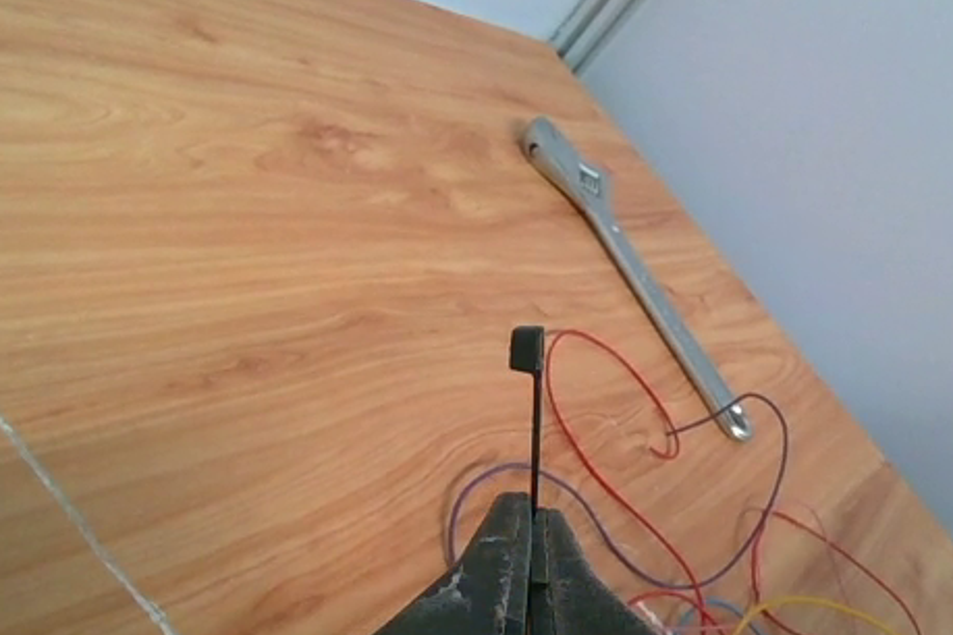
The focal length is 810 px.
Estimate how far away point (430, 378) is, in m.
0.314
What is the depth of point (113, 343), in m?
0.229
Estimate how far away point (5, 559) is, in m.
0.178
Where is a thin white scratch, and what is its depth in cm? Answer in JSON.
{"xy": [148, 604], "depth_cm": 19.2}
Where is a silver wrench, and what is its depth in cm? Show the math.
Position in the image: (549, 152)
Opposite edges: (536, 121), (745, 413)
Apparent size = sqrt((745 - 536)**2 + (413 - 121)**2) = 359 px
Actual size ~ 22.6 cm
Depth = focal length * actual size / apparent size = 810 * 22.6 / 359 = 51.0 cm
